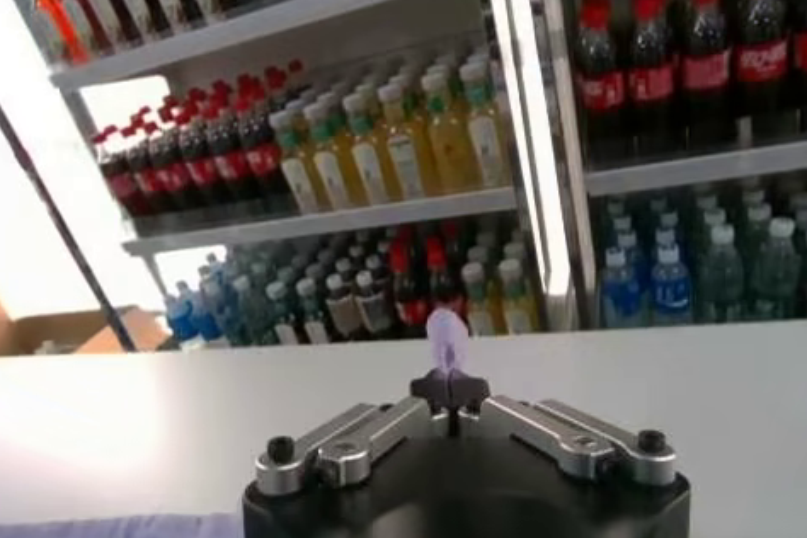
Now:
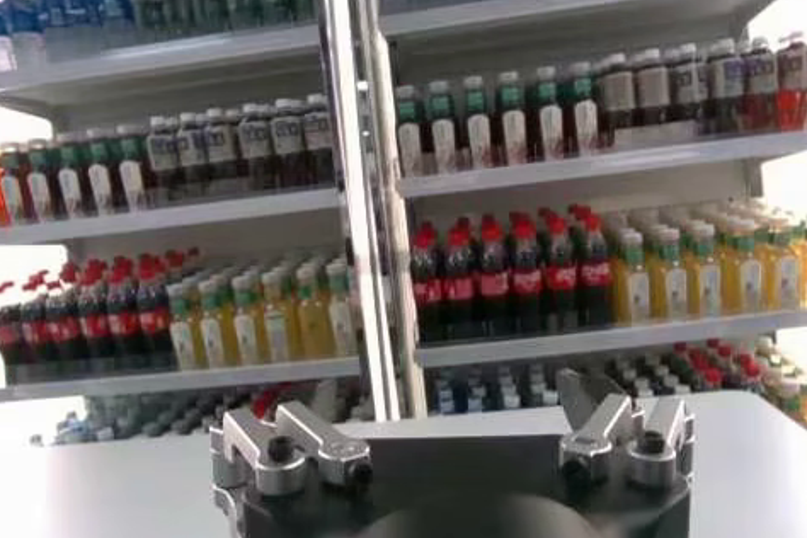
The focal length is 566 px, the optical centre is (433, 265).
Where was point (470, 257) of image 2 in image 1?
[667, 34]
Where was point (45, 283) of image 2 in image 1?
[143, 125]
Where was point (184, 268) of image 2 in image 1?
[287, 89]
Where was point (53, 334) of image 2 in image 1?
[165, 183]
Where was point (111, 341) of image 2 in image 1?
[224, 186]
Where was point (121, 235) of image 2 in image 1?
[211, 55]
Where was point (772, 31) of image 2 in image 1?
out of view
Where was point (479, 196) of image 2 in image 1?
out of view
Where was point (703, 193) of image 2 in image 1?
out of view
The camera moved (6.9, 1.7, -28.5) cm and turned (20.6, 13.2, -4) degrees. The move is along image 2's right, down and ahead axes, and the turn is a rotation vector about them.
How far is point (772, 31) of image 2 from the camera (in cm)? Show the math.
Match in image 1: out of view, so can't triangulate
Depth by eye ≈ 143.6 cm
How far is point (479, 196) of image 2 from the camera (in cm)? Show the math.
Match in image 1: out of view, so can't triangulate
Depth by eye ≈ 148.9 cm
